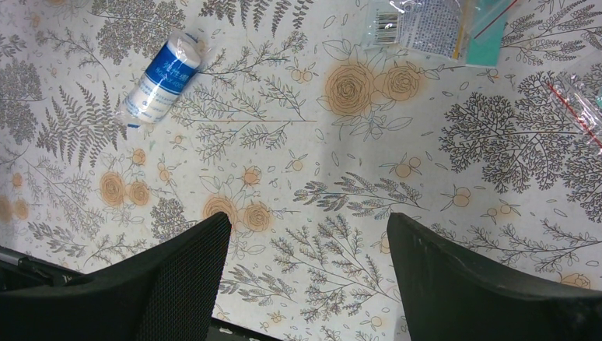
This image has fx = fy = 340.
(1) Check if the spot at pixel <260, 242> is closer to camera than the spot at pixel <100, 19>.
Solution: Yes
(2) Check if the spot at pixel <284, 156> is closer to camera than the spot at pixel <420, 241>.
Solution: No
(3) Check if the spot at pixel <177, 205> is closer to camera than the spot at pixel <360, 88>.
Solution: No
